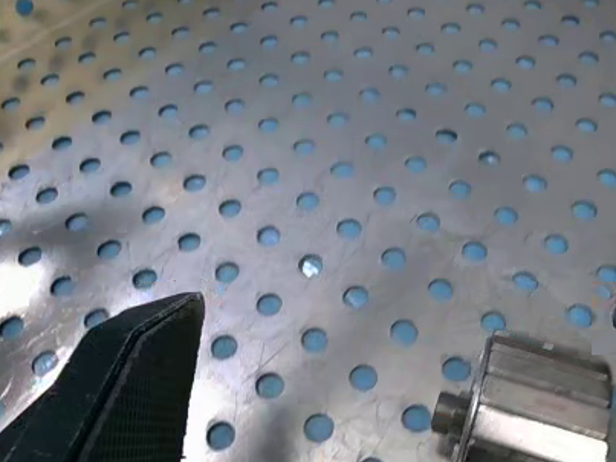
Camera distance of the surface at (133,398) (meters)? 0.073
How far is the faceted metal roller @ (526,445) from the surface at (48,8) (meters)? 0.209
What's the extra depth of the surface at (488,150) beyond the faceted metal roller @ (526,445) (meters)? 0.081
